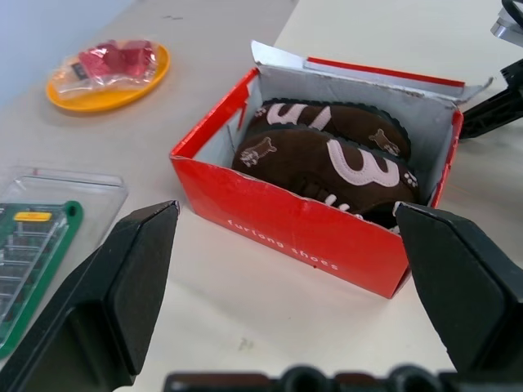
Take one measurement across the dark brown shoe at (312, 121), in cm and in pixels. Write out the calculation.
Physical span ~ 13.8 cm
Edges: (256, 113), (407, 136)
Apparent span = sqrt((407 - 256)**2 + (136 - 113)**2) = 153 px
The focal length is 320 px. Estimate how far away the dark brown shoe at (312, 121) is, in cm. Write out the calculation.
Depth = focal length * physical span / apparent span = 320 * 13.8 / 153 = 28.9 cm
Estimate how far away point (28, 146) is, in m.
0.417
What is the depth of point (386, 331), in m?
0.232
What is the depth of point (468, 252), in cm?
6.9
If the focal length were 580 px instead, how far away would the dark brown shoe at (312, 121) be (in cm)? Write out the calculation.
Depth = focal length * physical span / apparent span = 580 * 13.8 / 153 = 52.3 cm
